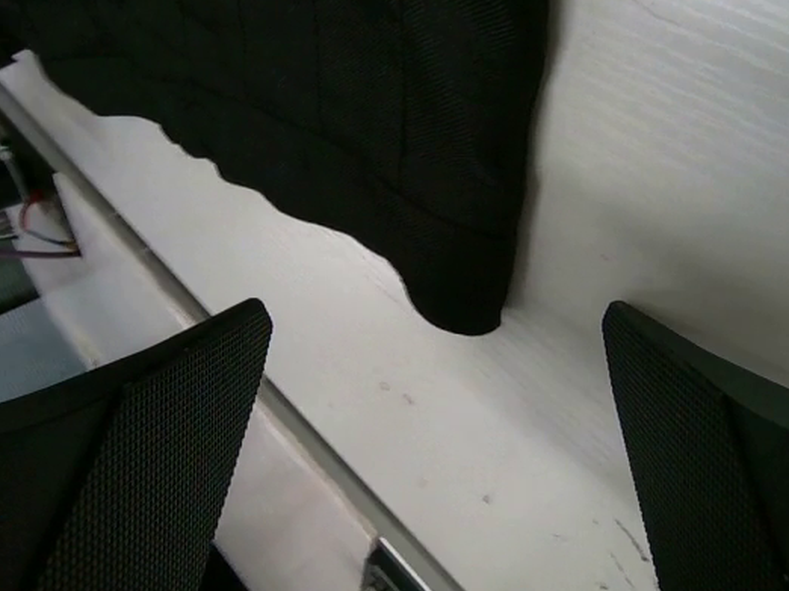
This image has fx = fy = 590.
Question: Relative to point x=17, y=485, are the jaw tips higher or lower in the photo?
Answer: higher

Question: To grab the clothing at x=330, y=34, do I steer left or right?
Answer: left

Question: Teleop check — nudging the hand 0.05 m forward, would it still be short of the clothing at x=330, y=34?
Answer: yes

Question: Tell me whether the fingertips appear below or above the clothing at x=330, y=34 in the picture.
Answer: below

